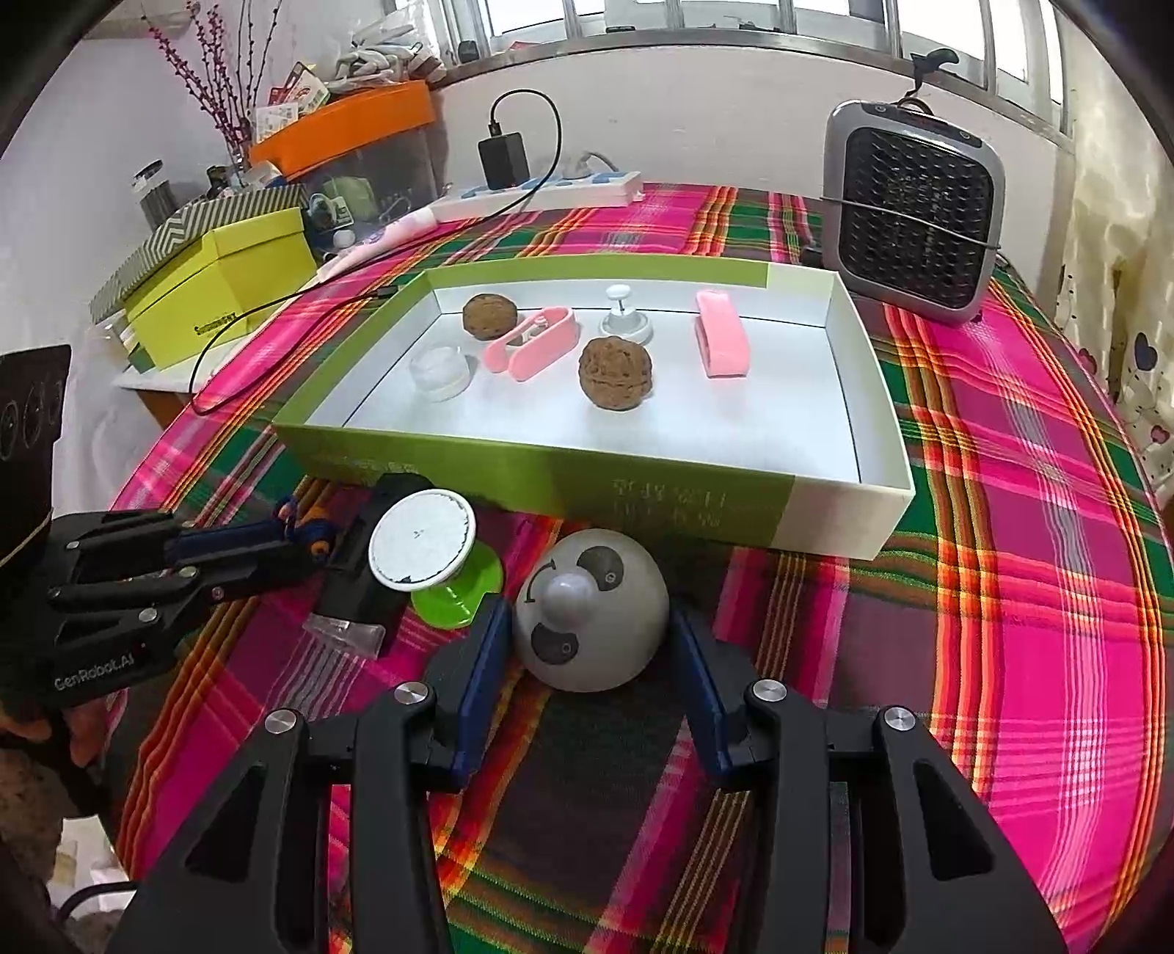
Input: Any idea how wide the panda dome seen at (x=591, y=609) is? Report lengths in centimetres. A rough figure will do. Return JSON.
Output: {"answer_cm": 4}
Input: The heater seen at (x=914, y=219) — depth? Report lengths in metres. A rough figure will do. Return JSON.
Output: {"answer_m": 0.17}
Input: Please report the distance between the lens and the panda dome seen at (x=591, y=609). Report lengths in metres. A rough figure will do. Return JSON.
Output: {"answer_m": 0.11}
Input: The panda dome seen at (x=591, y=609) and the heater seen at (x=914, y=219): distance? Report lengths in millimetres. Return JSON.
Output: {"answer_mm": 266}
